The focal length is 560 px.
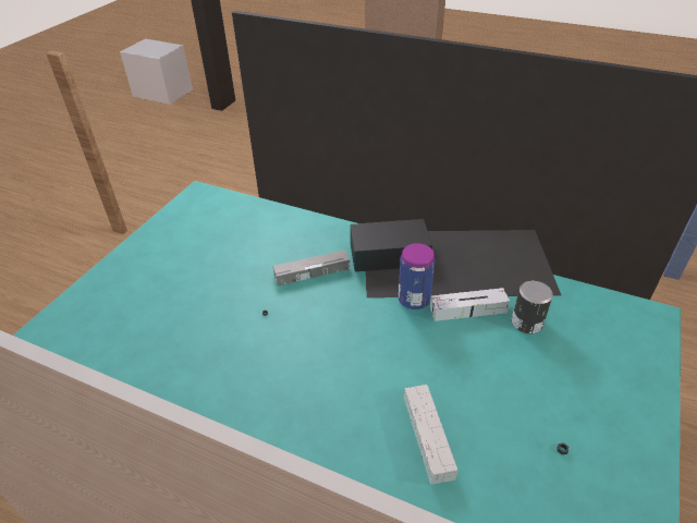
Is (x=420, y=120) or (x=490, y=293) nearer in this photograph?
(x=490, y=293)

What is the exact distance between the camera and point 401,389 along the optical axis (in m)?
1.20

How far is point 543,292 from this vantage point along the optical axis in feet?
4.12

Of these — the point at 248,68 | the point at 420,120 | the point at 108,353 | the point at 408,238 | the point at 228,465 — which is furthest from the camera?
the point at 248,68

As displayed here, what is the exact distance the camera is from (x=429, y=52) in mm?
1600

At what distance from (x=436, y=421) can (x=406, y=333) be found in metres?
0.27

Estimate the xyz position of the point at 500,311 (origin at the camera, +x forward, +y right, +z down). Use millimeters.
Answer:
(1352, 370, 121)

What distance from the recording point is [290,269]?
144.0cm

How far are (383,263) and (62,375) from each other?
2.962ft

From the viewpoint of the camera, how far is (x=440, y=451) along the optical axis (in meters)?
1.05

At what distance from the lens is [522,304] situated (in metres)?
1.26

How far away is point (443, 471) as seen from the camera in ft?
3.33

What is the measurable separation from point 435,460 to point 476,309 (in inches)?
16.64

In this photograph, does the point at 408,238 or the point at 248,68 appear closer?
the point at 408,238

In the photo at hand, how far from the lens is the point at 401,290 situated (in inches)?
53.25

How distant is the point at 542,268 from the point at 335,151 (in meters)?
0.84

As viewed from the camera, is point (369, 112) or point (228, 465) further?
point (369, 112)

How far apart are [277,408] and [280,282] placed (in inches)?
14.68

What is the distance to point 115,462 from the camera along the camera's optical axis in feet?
2.75

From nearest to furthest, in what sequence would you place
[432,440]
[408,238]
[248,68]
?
[432,440] < [408,238] < [248,68]

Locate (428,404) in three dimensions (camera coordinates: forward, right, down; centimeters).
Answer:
(112.3, 16.2, 29.0)

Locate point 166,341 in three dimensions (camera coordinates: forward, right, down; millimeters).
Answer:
(1309, -430, 189)

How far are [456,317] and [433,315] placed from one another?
5.6 cm
